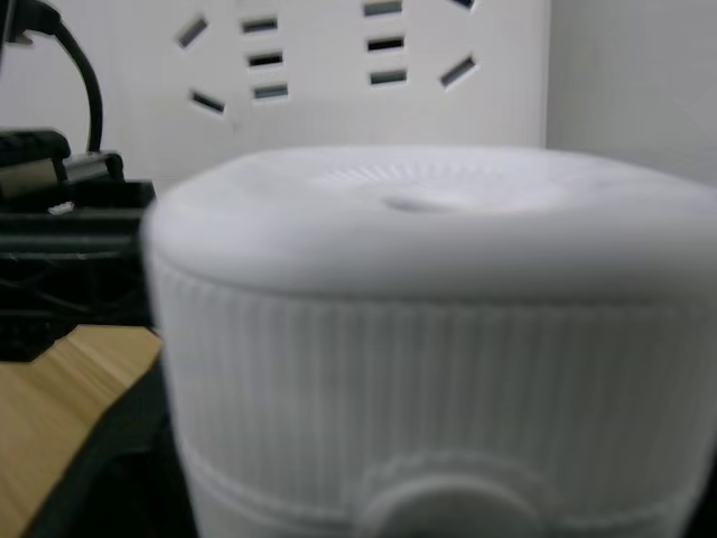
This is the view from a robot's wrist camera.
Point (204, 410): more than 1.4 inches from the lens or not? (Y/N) Y
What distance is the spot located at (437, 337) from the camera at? about 2.1 inches
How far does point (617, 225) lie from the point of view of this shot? about 2.4 inches
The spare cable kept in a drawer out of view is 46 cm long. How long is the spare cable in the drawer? The spare cable is 46 cm long.
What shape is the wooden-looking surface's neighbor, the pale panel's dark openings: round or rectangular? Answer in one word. Rectangular
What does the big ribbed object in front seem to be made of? White plastic
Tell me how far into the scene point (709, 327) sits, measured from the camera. about 2.0 inches
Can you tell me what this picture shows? A blurry white object with a ribbed side and rounded top fills the foreground, with a slotted white panel behind it and black equipment with a cable on the left.
